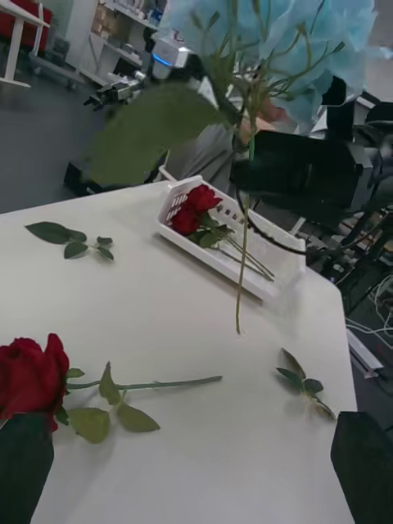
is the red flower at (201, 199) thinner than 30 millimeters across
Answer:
No.
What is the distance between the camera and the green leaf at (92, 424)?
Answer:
About 313 millimeters.
